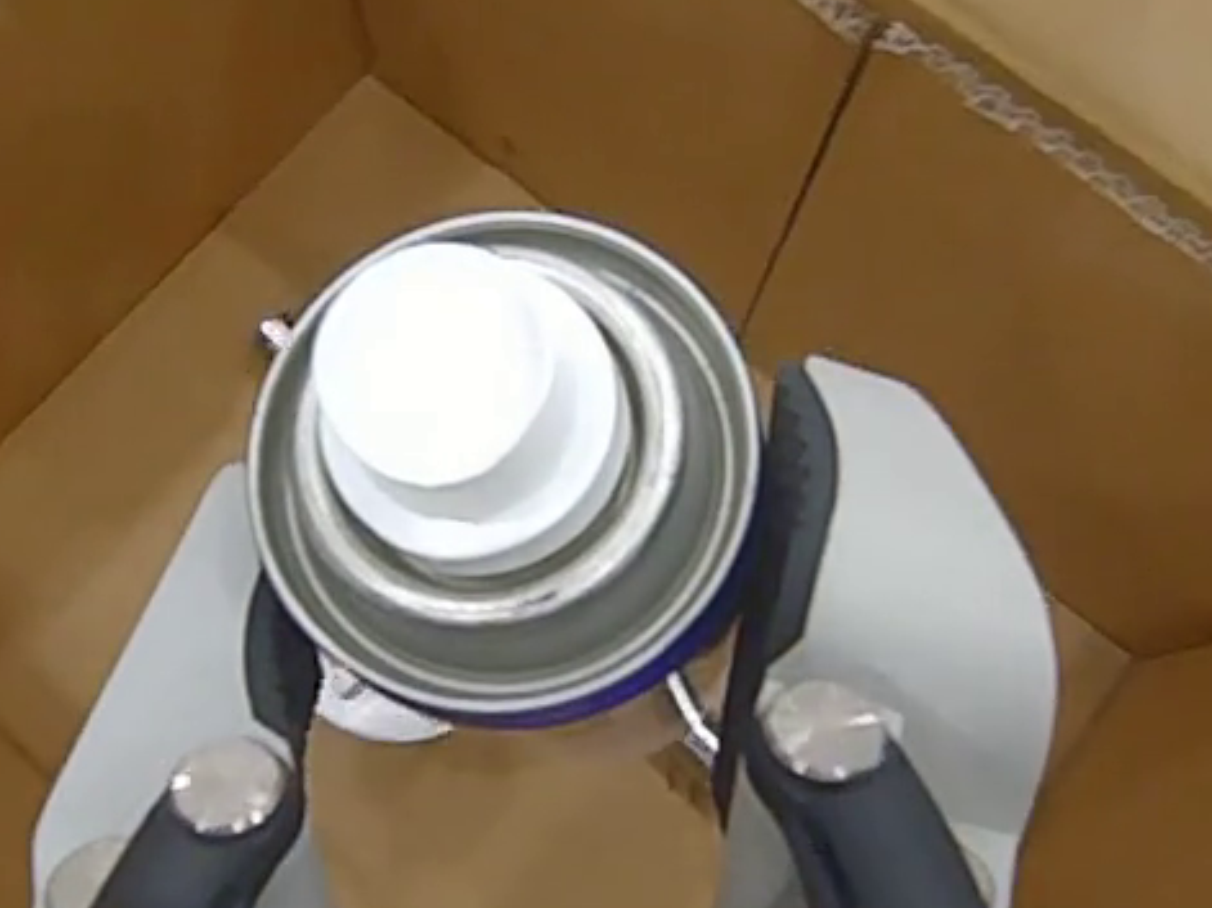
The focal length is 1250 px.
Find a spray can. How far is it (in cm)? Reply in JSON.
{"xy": [500, 497], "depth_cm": 9.5}
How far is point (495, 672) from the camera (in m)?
0.10
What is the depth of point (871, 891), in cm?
7.5
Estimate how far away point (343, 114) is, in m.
0.39
